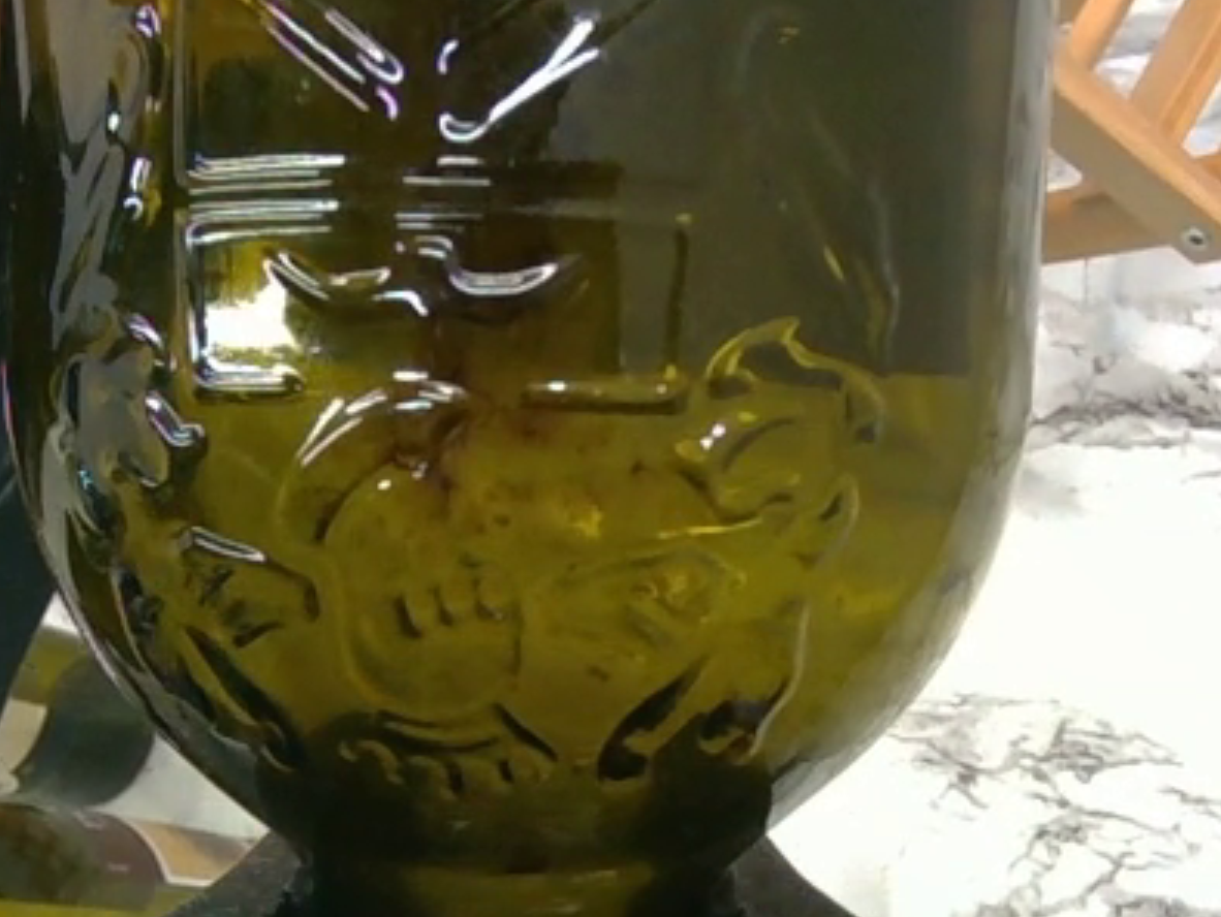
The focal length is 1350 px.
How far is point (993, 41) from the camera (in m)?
0.098
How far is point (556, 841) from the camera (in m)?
0.102
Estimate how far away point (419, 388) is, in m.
0.090
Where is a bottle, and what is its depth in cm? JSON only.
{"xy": [525, 162], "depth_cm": 8.7}
